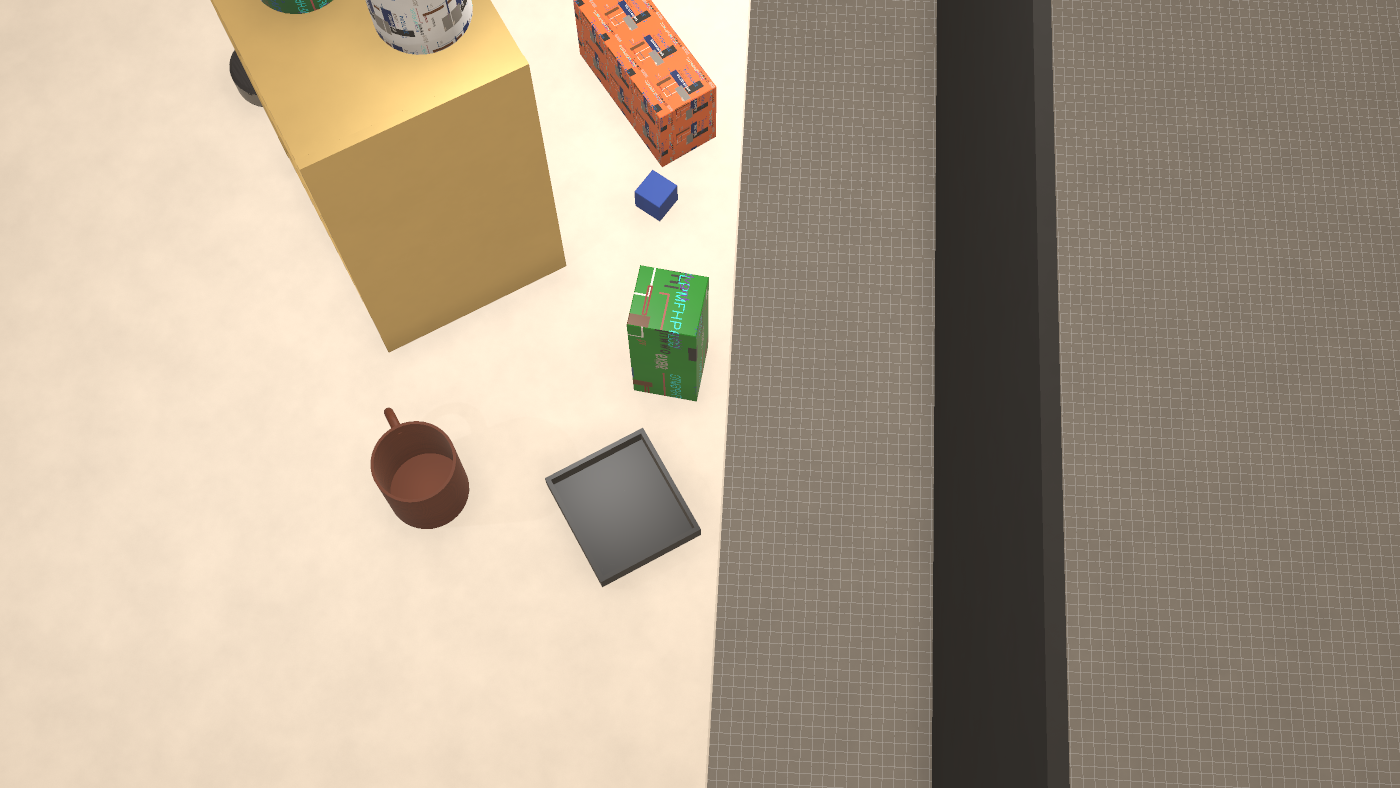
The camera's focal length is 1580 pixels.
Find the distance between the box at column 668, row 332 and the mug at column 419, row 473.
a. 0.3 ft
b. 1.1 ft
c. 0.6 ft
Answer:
b. 1.1 ft
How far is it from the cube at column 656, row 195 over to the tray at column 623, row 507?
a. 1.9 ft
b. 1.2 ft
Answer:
b. 1.2 ft
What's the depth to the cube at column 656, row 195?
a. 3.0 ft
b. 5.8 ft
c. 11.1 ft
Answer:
b. 5.8 ft
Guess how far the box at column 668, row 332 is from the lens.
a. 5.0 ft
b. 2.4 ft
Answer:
a. 5.0 ft
